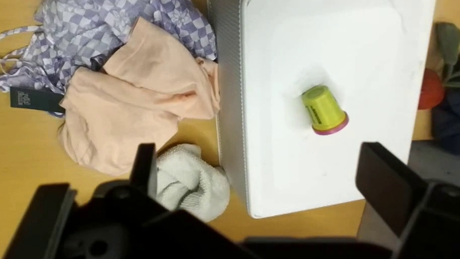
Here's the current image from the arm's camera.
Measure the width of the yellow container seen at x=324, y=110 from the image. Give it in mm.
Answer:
~40 millimeters
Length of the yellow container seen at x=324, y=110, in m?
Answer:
~0.068 meters
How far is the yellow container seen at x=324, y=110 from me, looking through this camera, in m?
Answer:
~0.485 meters
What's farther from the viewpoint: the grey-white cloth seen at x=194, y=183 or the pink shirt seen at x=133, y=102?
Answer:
the grey-white cloth
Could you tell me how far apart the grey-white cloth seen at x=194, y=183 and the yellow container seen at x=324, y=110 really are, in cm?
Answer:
~29.0 centimeters
